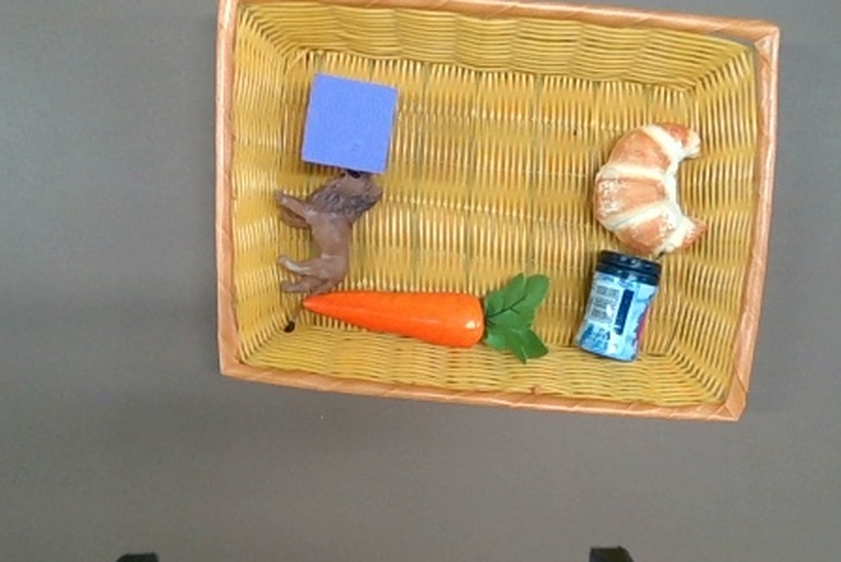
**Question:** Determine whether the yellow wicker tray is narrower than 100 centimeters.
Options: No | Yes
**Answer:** Yes

